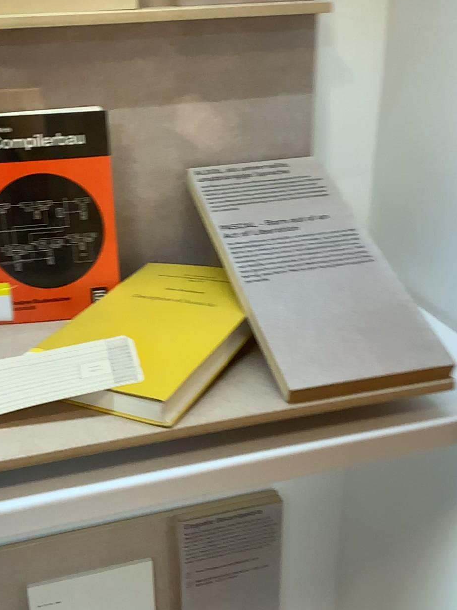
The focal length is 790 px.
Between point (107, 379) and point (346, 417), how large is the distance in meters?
0.21

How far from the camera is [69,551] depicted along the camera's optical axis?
1.05 metres

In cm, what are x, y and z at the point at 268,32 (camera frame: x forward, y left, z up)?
(81, -4, 27)

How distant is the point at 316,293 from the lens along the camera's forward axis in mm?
722

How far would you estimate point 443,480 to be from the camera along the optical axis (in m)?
0.90

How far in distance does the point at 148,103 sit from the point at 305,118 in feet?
0.63

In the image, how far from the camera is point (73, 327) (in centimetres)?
74

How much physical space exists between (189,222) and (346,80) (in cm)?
24

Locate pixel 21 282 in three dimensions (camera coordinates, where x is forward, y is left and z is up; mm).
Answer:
(791, 209, 23)

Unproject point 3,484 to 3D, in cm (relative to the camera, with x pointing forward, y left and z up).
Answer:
(61, 18, -14)

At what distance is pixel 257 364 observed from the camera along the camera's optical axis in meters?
0.68

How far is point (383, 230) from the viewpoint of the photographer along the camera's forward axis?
95cm

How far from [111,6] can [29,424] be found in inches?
15.5

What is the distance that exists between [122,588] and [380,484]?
376 millimetres

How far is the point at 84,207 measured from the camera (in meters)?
0.79

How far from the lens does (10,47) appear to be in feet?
2.46

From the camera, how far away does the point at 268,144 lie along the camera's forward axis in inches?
34.3
